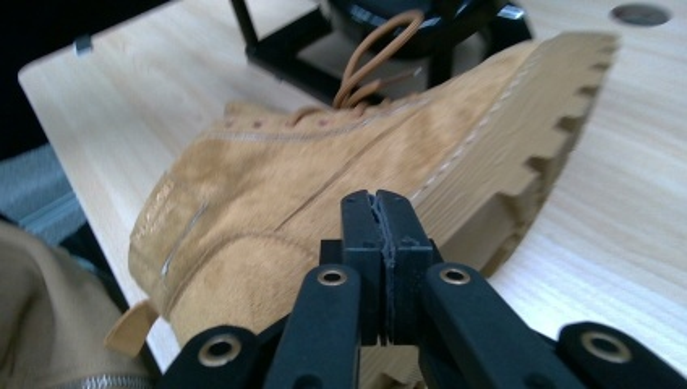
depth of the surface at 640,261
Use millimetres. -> 199 mm.
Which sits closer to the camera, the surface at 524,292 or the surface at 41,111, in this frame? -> The surface at 524,292.
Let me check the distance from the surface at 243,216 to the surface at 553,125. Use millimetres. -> 126 mm.
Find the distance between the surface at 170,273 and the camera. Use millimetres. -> 149 mm.
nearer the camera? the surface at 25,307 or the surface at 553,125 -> The surface at 553,125.
